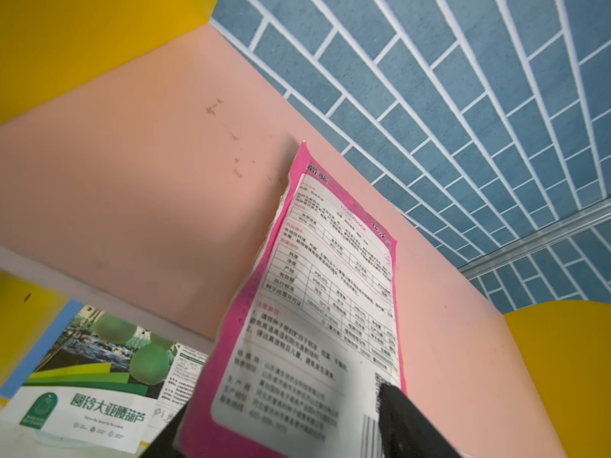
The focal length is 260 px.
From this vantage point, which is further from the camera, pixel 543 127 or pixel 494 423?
pixel 543 127

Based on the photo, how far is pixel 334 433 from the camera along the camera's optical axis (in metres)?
0.091

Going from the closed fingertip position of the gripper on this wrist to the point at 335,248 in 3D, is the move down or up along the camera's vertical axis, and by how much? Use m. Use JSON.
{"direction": "up", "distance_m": 0.045}

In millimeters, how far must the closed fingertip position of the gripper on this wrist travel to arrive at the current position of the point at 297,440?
15

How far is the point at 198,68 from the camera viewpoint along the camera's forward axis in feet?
0.515

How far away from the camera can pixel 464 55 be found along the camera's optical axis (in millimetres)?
337

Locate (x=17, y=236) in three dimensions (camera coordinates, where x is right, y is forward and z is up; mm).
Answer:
(-71, 60, -2)

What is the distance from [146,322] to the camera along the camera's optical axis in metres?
0.073

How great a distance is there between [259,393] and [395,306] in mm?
116

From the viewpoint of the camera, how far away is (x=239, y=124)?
157mm

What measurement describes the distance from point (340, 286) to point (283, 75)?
0.944 ft

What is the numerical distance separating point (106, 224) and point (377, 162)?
427 millimetres

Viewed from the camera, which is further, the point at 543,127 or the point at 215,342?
the point at 543,127

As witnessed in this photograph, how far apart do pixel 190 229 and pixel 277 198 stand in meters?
0.058

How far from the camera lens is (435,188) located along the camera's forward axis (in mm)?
512

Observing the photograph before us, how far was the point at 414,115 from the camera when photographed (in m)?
0.390

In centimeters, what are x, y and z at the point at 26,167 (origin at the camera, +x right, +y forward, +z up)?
(-7.7, 6.9, 1.6)

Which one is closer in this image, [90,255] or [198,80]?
[90,255]

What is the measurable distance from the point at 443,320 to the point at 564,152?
460 mm

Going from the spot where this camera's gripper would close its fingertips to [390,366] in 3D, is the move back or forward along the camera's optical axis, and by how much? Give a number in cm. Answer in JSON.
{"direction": "forward", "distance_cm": 4.3}

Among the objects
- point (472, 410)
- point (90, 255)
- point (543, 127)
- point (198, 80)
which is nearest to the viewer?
point (90, 255)

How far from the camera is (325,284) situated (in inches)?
5.16

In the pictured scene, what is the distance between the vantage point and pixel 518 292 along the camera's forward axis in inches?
26.23

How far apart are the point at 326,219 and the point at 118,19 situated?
12.0cm

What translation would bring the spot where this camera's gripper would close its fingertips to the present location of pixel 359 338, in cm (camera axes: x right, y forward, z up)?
(3.1, 3.7, 0.4)

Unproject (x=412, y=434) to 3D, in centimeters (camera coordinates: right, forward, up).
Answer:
(2.8, 6.5, -5.0)

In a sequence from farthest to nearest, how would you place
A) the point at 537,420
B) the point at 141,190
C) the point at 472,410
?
1. the point at 537,420
2. the point at 472,410
3. the point at 141,190
